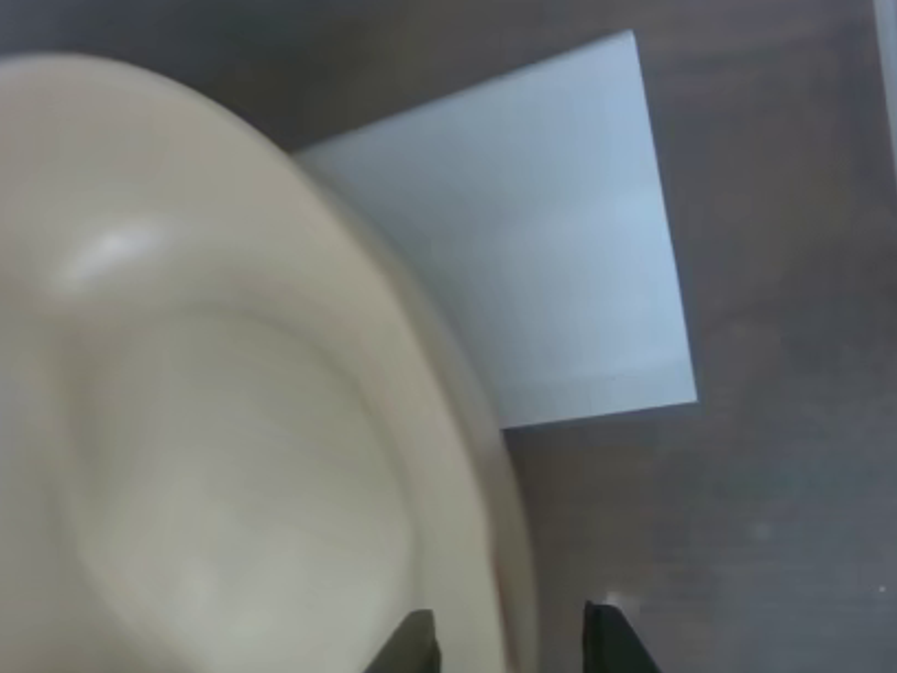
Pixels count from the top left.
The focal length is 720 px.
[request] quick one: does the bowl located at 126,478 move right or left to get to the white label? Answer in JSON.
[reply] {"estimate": "right"}
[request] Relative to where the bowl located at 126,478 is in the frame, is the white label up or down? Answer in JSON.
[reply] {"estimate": "up"}
